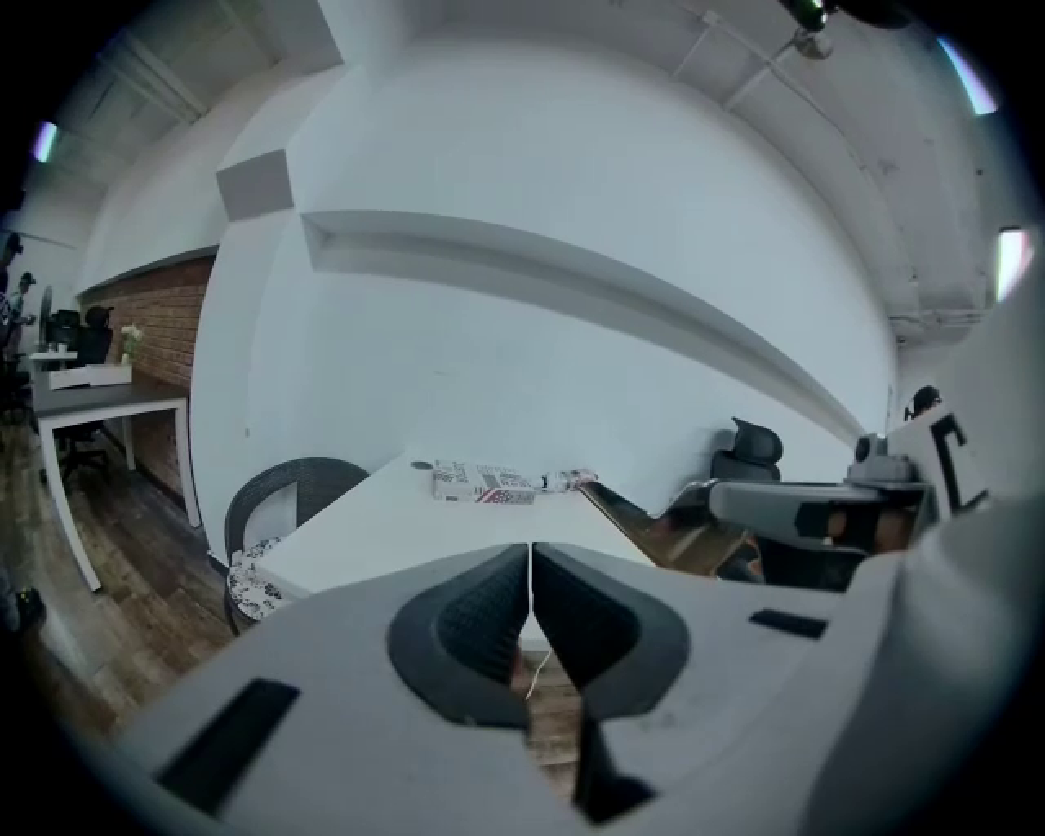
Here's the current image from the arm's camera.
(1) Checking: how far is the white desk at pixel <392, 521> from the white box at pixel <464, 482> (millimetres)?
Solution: 207
